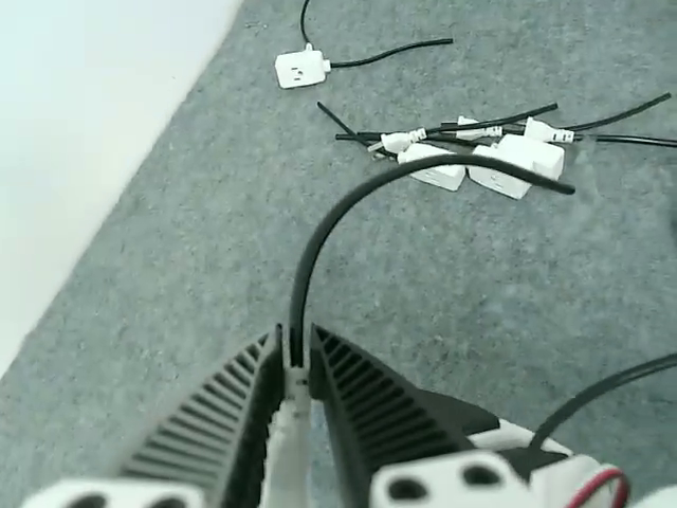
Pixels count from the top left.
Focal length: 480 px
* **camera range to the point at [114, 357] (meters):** 0.332
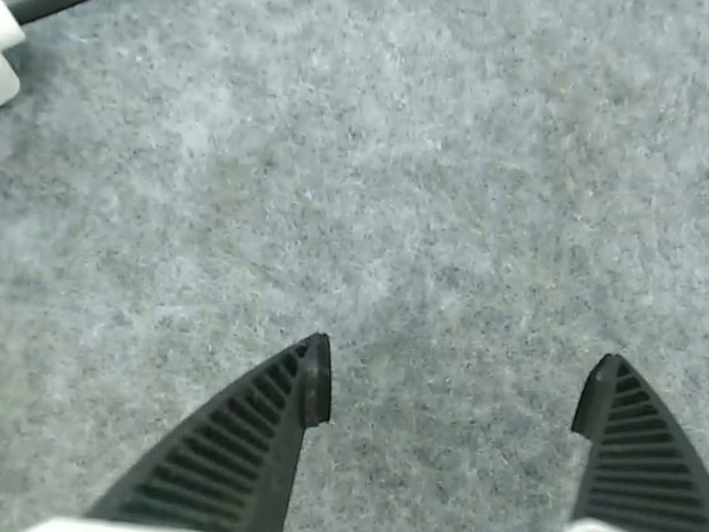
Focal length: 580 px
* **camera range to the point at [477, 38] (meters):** 0.180
